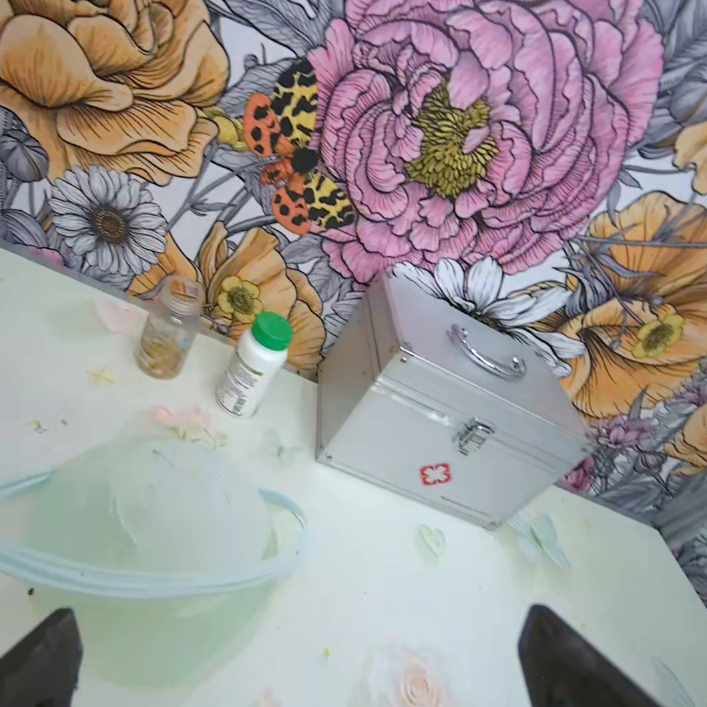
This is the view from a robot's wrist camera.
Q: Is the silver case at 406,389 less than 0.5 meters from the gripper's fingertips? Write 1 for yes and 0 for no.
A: 1
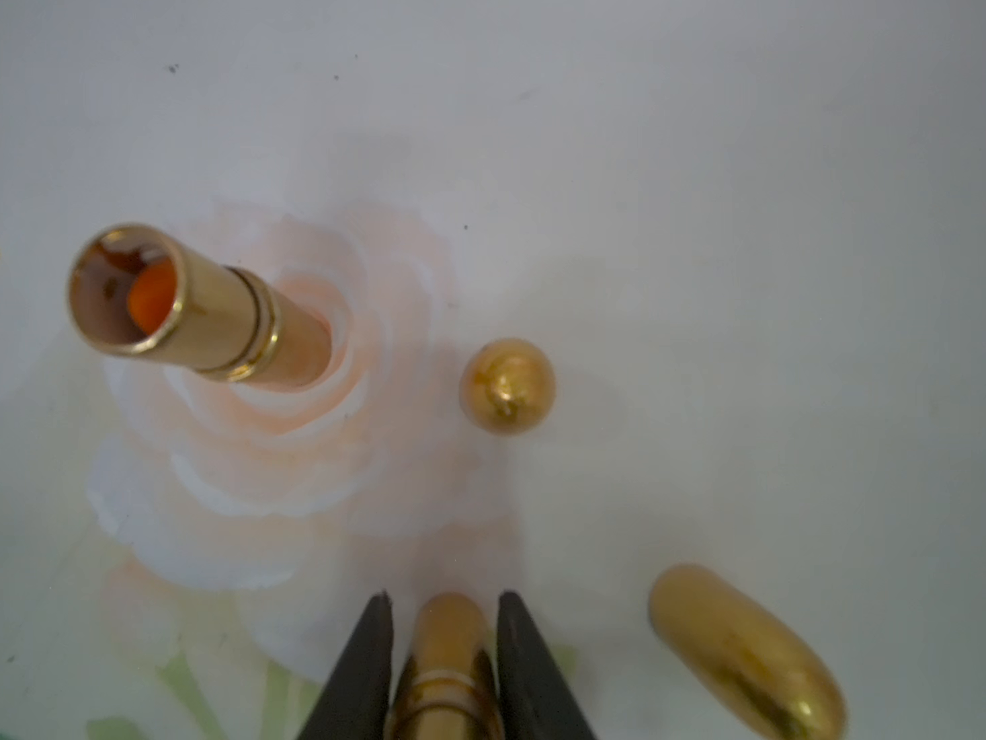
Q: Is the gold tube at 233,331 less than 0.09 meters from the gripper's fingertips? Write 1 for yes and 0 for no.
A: 1
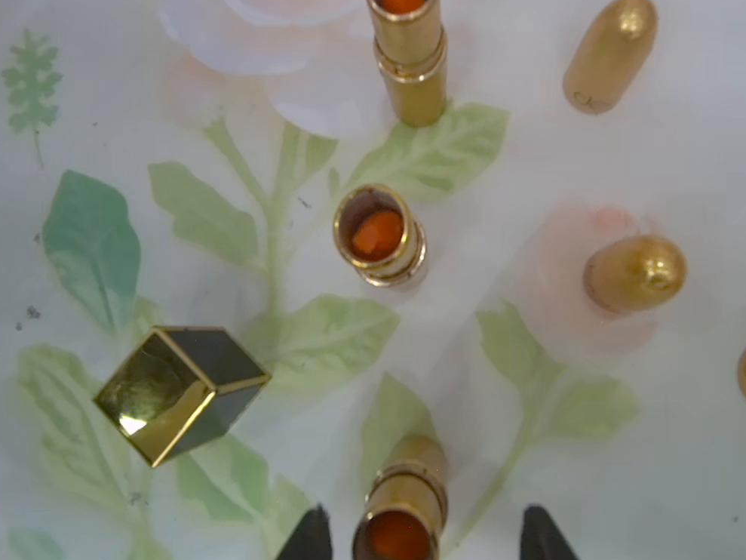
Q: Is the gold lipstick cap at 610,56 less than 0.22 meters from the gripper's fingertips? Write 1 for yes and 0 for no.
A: 1
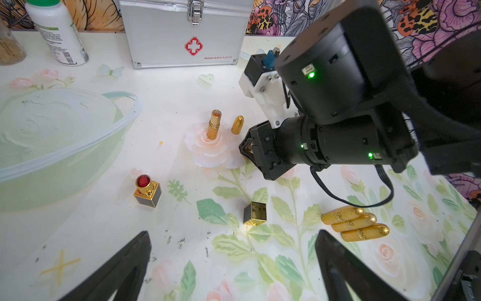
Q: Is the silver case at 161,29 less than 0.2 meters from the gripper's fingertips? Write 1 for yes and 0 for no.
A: 0
